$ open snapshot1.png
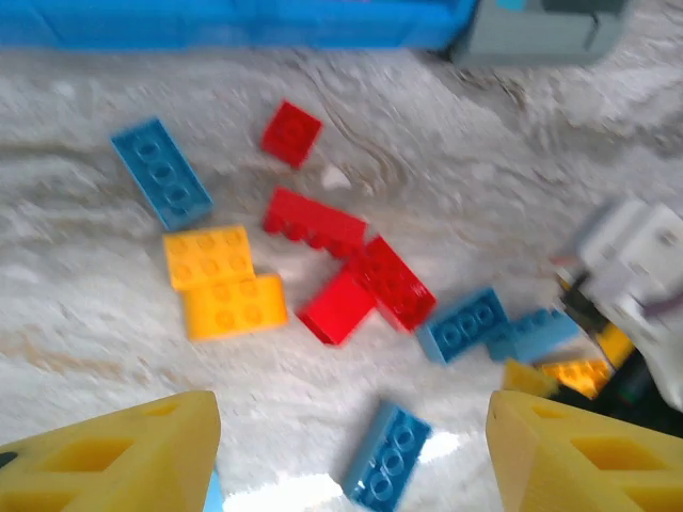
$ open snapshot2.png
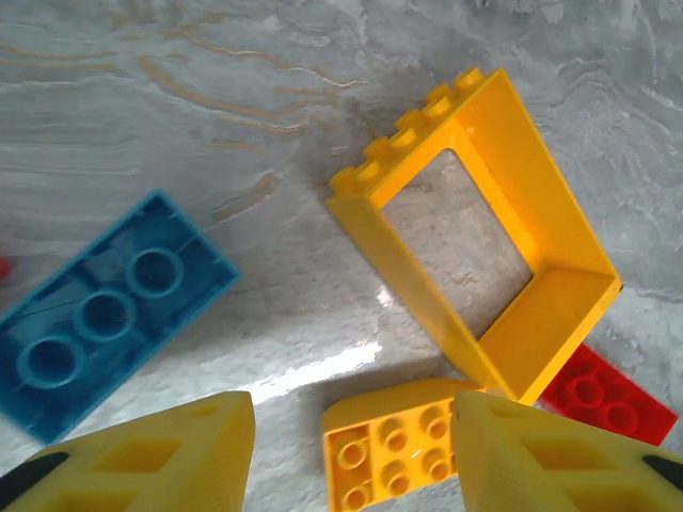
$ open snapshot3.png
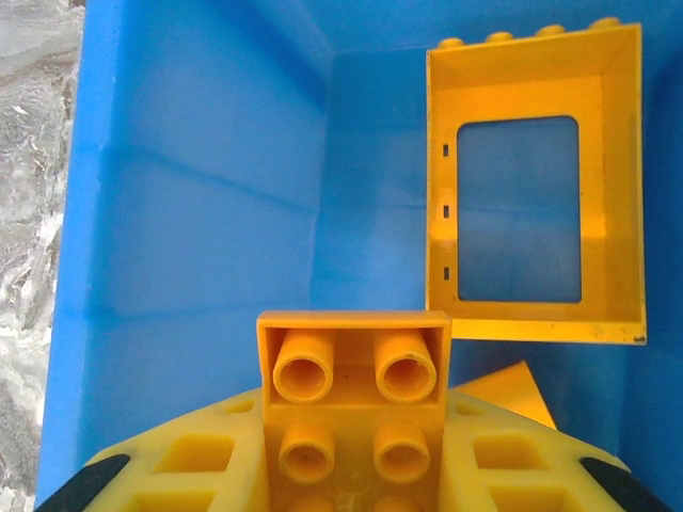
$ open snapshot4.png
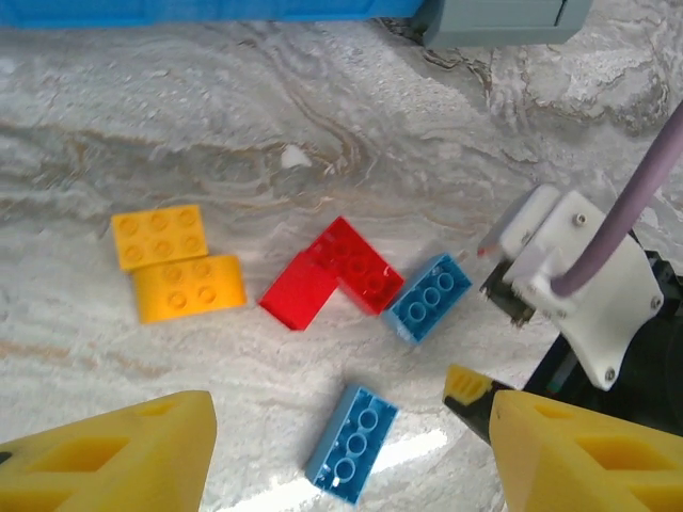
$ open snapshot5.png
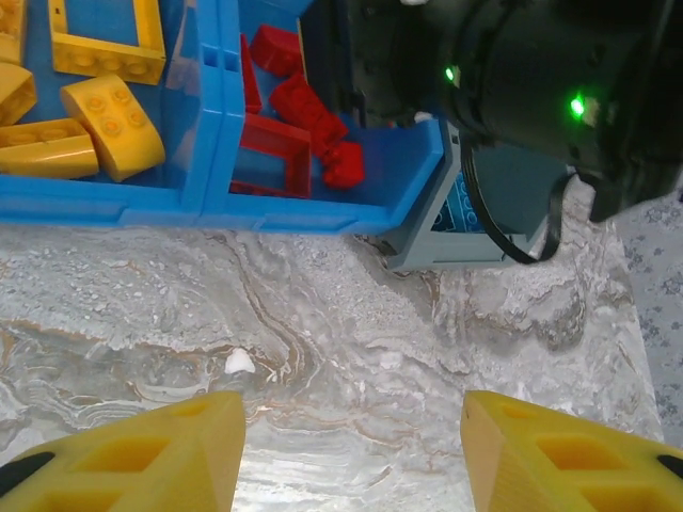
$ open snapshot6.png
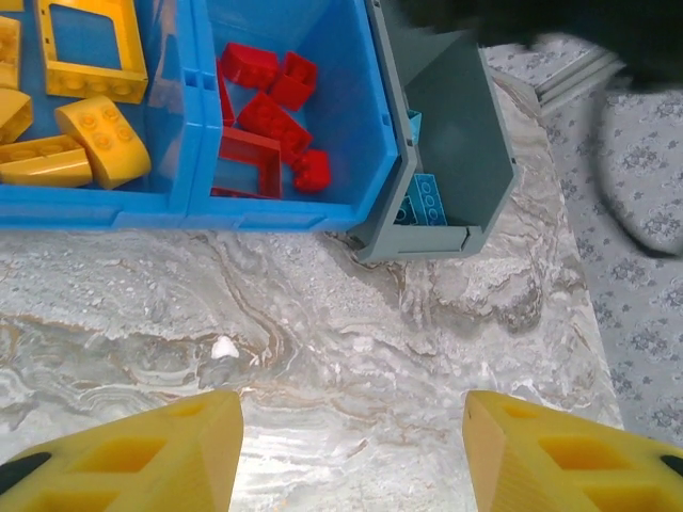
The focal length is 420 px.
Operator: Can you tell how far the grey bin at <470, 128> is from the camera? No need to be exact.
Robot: From the lens, the grey bin at <470, 128> is about 454 mm away.
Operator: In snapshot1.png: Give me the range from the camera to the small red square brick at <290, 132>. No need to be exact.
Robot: The small red square brick at <290, 132> is at a depth of 280 mm.
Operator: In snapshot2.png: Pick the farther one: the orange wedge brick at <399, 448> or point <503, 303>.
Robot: Of the orange wedge brick at <399, 448> and point <503, 303>, the more distant from the viewpoint is point <503, 303>.
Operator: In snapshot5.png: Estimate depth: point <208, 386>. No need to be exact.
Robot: Along the camera's viewing axis, point <208, 386> is 282 mm out.
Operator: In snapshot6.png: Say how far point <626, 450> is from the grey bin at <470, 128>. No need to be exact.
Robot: Point <626, 450> and the grey bin at <470, 128> are 435 mm apart.
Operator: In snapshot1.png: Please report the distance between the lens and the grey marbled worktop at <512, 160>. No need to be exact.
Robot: The range from the camera to the grey marbled worktop at <512, 160> is 364 mm.
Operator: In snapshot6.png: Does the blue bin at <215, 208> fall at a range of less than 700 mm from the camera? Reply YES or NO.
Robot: YES.
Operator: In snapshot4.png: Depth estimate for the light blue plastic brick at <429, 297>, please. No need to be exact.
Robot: The depth of the light blue plastic brick at <429, 297> is 298 mm.
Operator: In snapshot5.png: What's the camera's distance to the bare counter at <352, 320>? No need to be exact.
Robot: The distance between the lens and the bare counter at <352, 320> is 352 mm.
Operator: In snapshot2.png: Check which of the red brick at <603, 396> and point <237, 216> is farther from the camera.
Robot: For the red brick at <603, 396> versus point <237, 216>, the deeper object is the red brick at <603, 396>.
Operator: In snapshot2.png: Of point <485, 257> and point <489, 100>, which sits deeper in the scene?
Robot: Depth comparison of point <485, 257> and point <489, 100>: the farther is point <485, 257>.
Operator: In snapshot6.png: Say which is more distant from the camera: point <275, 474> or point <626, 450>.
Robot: Depth comparison of point <275, 474> and point <626, 450>: the farther is point <275, 474>.
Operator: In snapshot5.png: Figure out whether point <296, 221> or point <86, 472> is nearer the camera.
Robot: Between point <86, 472> and point <296, 221>, the one more in the foreground is point <86, 472>.
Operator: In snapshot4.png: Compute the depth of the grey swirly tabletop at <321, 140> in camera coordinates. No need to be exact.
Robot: The grey swirly tabletop at <321, 140> sits 309 mm from the camera.
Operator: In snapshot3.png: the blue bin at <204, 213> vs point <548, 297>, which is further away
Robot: Of the blue bin at <204, 213> and point <548, 297>, the more remote from the camera is point <548, 297>.
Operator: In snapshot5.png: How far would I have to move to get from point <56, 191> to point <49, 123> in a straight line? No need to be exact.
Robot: Measured point to point, point <56, 191> and point <49, 123> are 60 mm apart.
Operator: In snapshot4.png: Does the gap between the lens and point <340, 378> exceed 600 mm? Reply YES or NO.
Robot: NO.
